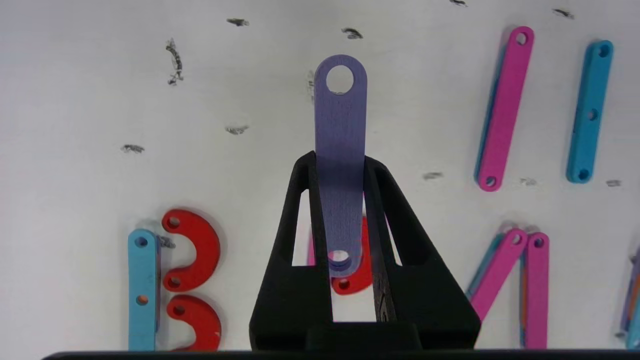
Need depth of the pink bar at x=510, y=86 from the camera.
25.3 cm
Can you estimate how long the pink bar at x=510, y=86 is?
13.1 cm
